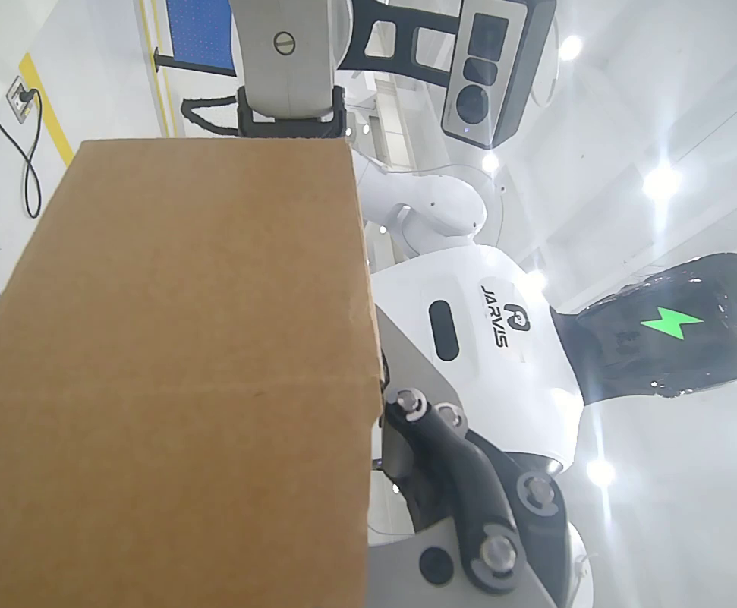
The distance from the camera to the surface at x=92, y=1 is 64.7 in.
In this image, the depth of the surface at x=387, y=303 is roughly 16.7 in.
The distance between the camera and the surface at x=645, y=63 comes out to 138.9 in.
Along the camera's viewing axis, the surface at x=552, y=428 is 14.8 in out.
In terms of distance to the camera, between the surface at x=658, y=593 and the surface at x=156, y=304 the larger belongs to the surface at x=658, y=593.
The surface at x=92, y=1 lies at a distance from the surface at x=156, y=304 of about 100.1 in.
